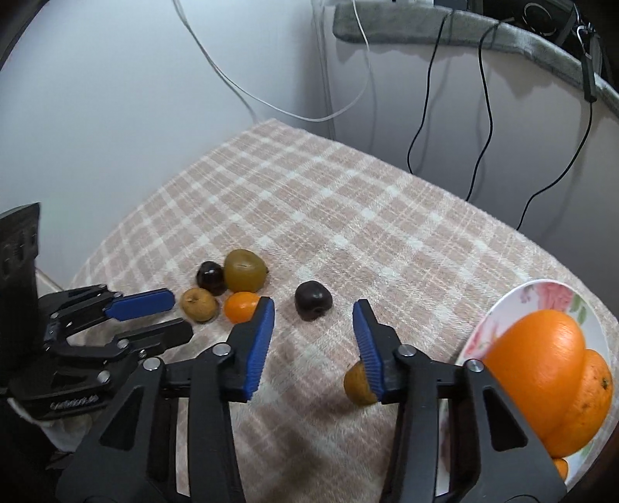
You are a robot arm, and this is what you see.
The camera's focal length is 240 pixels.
Rotate the picture 270 degrees clockwise. Does the dark round fruit at 209,278 end up below or above the small dark fruit at 312,297?
below
Does the left half of the photo contain more or less of the dark round fruit at 209,278 than the right half?
more
